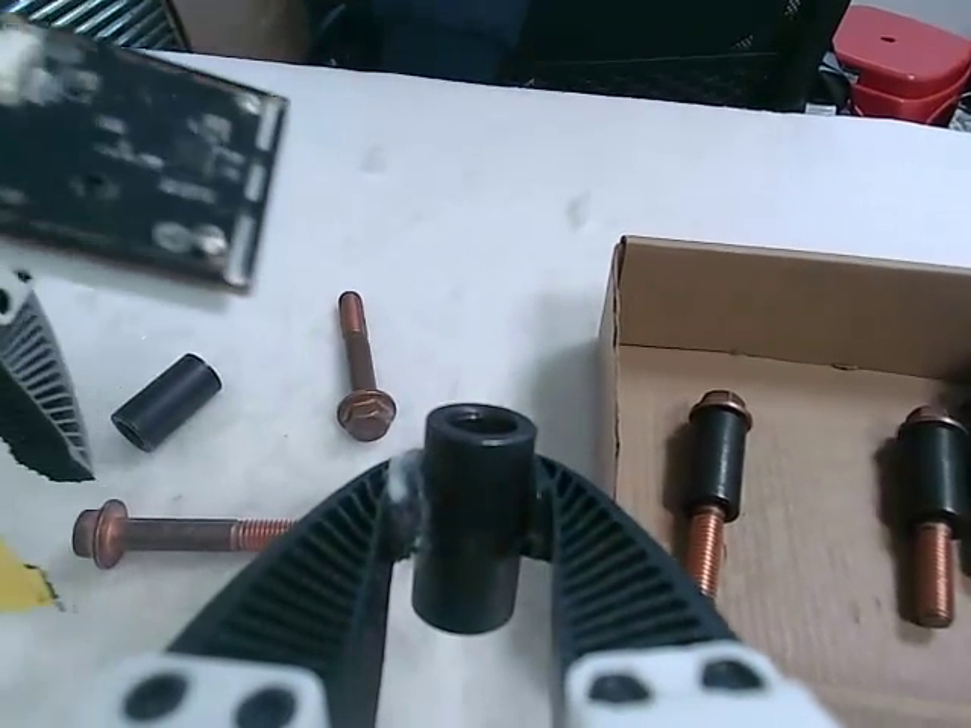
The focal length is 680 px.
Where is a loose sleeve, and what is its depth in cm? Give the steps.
Location: (169, 398)
Opposite edges: (150, 382), (185, 422)
Span in the image = sqrt((185 - 150)^2 + (422 - 382)^2) = 53 px
Real span ≈ 1.8 cm
Distance = focal length * real span / span in the image = 680 * 1.8 / 53 = 23.1 cm
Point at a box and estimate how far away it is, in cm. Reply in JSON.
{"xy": [729, 296], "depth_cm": 24.6}
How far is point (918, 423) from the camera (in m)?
0.23
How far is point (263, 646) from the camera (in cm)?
8.3
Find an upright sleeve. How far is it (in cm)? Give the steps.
Location: (474, 548)
Opposite edges: (466, 632), (486, 406)
Span in the image = sqrt((486 - 466)^2 + (632 - 406)^2) = 227 px
Real span ≈ 4.1 cm
Distance = focal length * real span / span in the image = 680 * 4.1 / 227 = 12.3 cm
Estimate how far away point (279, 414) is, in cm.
25.8
